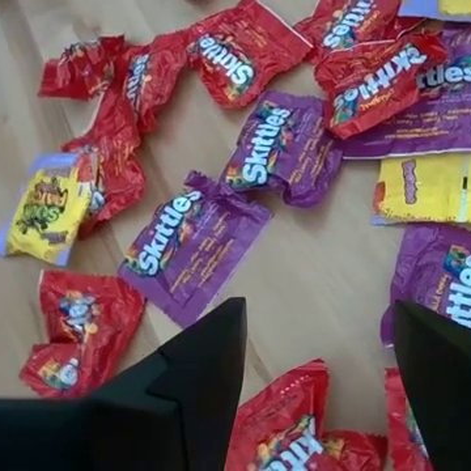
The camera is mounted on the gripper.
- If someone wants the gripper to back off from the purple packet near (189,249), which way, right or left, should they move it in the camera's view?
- Right.
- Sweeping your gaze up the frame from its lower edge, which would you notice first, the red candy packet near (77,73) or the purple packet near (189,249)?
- The purple packet.
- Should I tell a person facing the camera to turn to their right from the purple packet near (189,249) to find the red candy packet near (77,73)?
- Yes.
